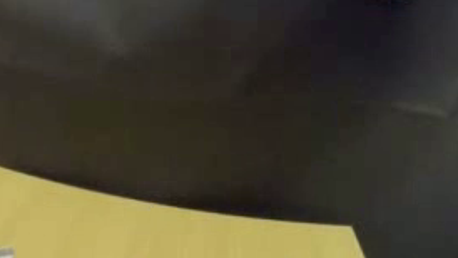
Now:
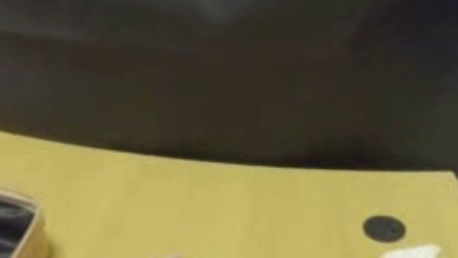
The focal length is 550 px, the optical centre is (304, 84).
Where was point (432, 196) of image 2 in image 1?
[322, 248]
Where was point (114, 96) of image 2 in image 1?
[18, 121]
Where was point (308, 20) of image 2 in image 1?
[205, 60]
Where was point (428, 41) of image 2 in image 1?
[325, 88]
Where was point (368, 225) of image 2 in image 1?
out of view
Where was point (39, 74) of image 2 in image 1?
out of view
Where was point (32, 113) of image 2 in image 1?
out of view
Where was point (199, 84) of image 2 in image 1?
[97, 116]
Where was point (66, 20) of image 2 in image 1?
out of view
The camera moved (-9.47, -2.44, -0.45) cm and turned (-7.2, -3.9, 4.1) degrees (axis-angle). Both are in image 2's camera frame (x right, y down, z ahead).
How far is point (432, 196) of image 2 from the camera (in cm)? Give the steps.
In image 1: (322, 248)
Lens distortion: too large to triangulate
Depth ≈ 76.8 cm
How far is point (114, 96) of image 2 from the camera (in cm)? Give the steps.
In image 1: (18, 121)
Lens distortion: too large to triangulate
Depth ≈ 78.7 cm
